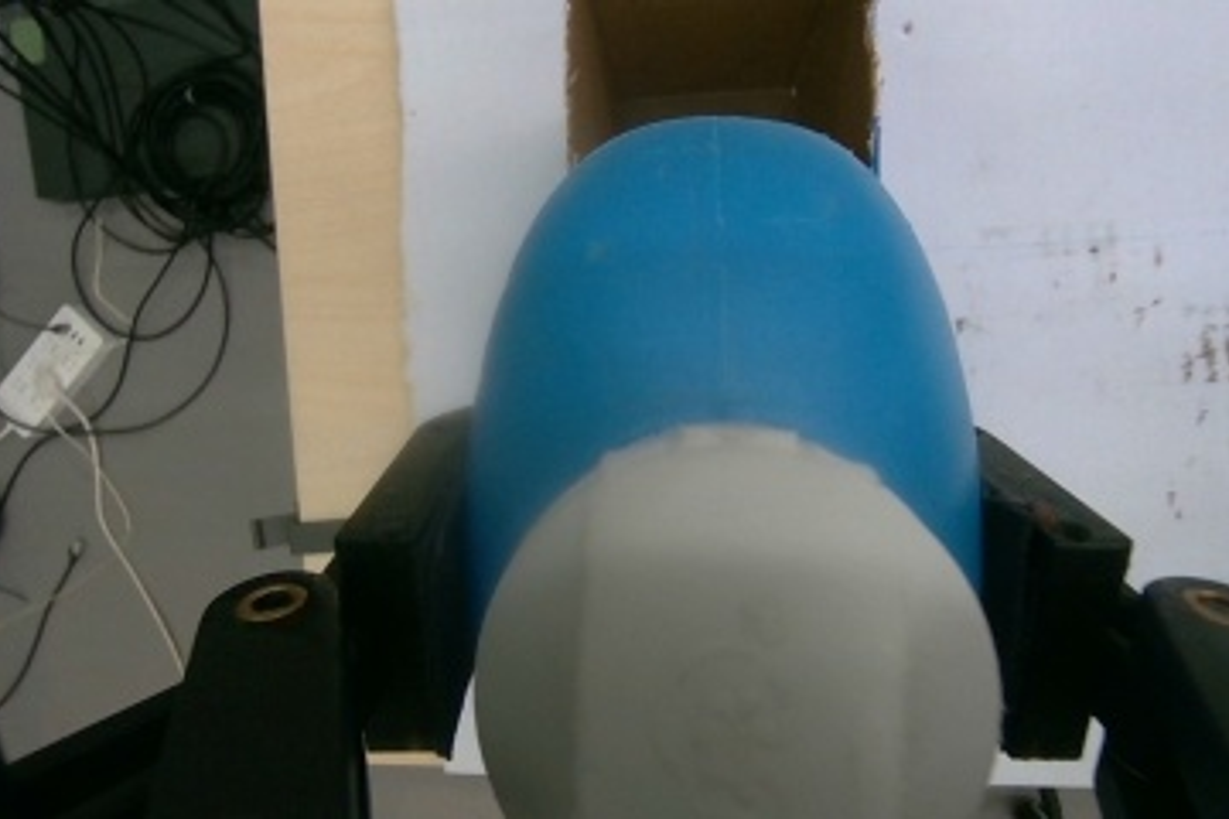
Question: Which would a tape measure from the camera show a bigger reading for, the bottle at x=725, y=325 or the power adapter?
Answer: the power adapter

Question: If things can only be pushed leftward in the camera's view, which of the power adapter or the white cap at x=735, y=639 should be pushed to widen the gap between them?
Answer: the power adapter

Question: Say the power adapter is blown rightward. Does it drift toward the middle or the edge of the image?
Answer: the middle

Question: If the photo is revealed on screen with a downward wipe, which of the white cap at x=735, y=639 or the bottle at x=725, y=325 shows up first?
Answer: the bottle

